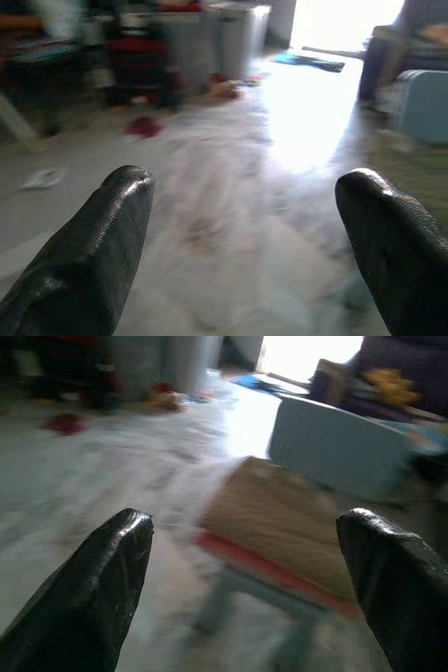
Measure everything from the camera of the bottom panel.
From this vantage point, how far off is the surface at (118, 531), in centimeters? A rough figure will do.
approximately 8 cm

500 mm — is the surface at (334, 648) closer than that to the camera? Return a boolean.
false

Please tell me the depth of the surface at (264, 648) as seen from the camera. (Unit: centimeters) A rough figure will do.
approximately 86 cm

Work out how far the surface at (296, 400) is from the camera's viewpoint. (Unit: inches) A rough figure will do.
approximately 29 in

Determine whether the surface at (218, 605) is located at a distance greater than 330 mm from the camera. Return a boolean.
true

